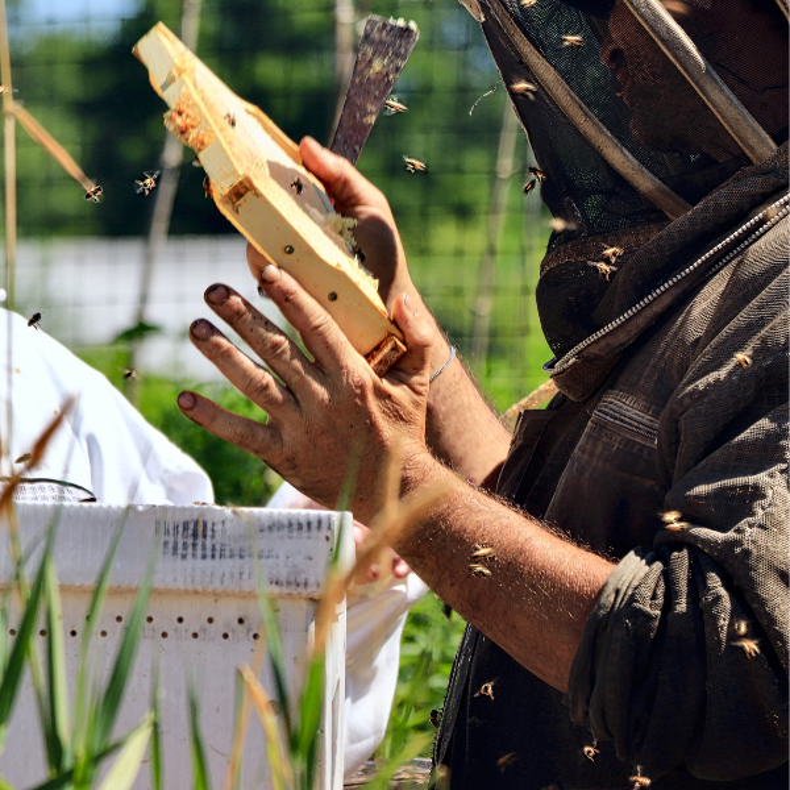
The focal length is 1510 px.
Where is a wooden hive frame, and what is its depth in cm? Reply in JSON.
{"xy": [270, 194], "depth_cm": 105.7}
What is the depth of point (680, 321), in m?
1.068
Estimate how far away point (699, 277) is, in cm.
108.2
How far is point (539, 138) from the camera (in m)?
1.309
